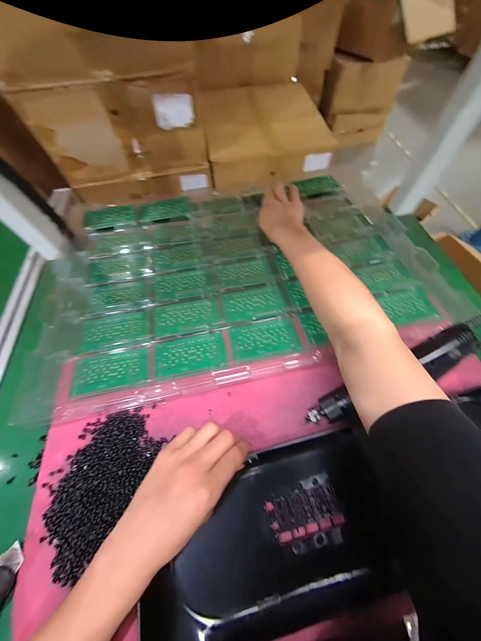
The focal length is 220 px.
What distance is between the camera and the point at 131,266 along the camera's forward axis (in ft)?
1.380

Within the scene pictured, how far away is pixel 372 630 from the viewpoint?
0.200 meters

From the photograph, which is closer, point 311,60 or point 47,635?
point 47,635

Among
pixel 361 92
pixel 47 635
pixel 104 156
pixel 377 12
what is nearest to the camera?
pixel 47 635

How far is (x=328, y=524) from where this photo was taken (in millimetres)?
246

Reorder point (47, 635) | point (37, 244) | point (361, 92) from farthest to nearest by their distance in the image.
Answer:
point (361, 92)
point (37, 244)
point (47, 635)

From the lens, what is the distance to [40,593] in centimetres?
23.4

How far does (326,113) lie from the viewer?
1733mm

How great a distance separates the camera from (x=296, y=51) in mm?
1017

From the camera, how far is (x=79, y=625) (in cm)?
17.8

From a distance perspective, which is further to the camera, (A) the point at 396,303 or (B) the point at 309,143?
(B) the point at 309,143

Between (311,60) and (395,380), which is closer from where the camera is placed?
(395,380)

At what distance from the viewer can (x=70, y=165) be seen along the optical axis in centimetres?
73.8

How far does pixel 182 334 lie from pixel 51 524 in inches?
10.26

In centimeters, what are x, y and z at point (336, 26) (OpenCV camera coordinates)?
(58.8, -179.8, 130.2)

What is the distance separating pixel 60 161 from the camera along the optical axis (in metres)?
0.719

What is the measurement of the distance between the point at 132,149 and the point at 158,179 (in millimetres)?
117

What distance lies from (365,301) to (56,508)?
1.371 feet

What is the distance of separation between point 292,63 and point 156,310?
57.43 inches

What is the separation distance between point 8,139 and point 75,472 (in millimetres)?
1054

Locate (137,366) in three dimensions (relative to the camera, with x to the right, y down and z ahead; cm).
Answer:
(-15.4, 6.9, 33.2)

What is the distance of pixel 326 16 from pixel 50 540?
2.418 meters

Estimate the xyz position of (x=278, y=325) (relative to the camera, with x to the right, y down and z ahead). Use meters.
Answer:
(0.062, 0.008, 0.355)
